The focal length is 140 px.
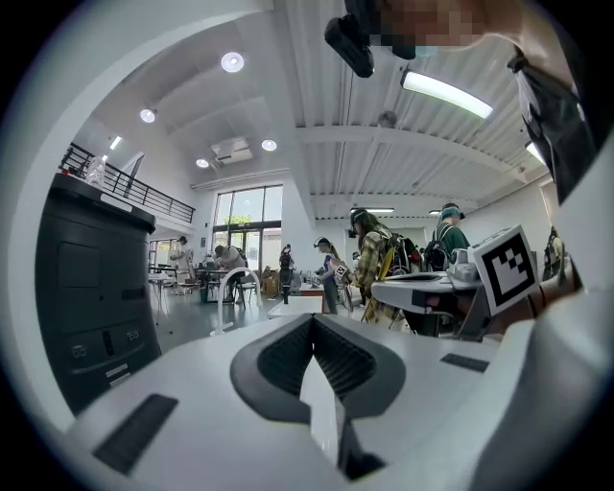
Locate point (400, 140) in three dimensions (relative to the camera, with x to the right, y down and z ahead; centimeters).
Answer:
(120.8, -140.1, 150.3)

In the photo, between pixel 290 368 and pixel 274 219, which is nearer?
pixel 290 368

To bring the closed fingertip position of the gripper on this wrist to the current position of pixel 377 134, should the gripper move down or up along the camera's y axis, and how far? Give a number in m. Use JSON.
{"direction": "up", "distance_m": 1.484}

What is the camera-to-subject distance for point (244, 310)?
2.530 meters

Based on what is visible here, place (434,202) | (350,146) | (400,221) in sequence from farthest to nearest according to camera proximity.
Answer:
(400,221)
(434,202)
(350,146)

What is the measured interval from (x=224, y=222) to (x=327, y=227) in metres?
4.169

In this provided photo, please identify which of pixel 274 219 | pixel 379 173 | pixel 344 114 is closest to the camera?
pixel 344 114

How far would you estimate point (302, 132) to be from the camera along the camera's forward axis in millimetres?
1608

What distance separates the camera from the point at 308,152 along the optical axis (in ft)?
6.820

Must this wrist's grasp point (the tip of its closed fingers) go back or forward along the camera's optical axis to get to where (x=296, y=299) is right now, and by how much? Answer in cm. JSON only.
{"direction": "forward", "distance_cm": 142.0}

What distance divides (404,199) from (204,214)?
7.193 meters

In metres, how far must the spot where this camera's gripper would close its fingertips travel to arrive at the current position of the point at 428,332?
0.150

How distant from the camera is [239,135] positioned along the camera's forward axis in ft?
12.650

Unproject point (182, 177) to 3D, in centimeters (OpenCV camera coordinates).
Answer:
(-503.5, -265.2, 432.2)

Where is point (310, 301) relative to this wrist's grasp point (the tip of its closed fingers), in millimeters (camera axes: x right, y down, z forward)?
(-7, 533, 1322)

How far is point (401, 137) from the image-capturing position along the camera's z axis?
148.8cm

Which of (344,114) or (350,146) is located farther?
(350,146)

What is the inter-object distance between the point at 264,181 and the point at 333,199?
3287 mm

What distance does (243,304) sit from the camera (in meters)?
2.702

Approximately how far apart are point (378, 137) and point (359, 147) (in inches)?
16.01

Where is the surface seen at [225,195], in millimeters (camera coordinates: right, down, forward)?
(-3643, -2153, 5571)

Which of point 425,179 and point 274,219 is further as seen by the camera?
point 274,219

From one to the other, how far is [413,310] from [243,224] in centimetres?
596.8

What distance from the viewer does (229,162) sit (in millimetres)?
4898

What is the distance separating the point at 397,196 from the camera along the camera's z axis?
11.157 feet

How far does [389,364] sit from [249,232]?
5836 mm

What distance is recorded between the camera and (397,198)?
344.7 centimetres
